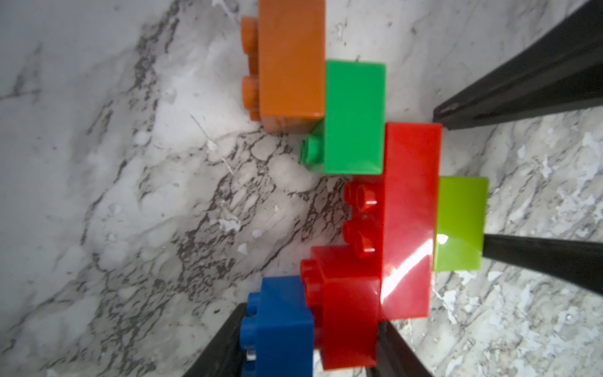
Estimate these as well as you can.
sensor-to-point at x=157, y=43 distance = 8cm
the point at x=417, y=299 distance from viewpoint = 8cm
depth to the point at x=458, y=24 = 10cm
